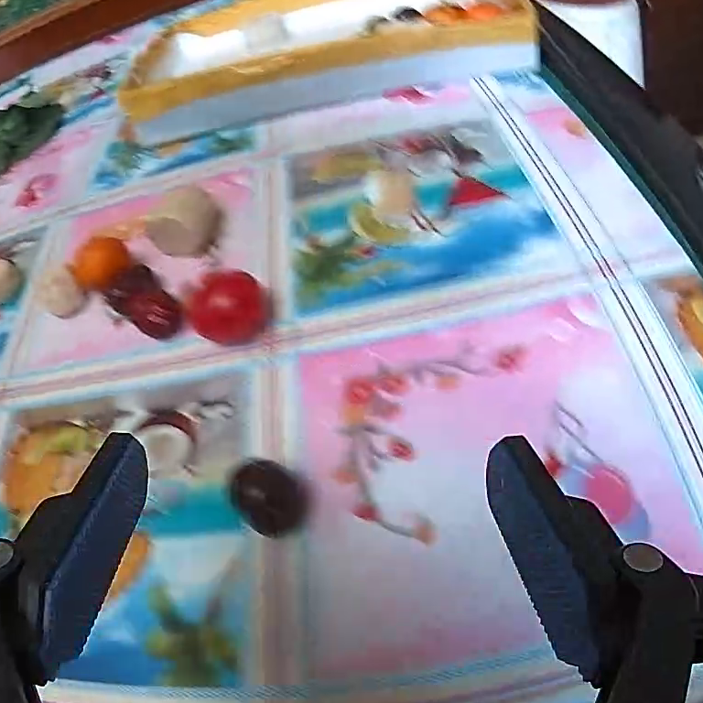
**Is it true that the red tomato @ <229, 309> is anywhere but the left half of the image?
(A) no
(B) yes**
(A) no

**Hit the red tomato @ <229, 309> from its left side, as seen in the image: would it move toward the picture's middle?
(A) yes
(B) no**
(A) yes

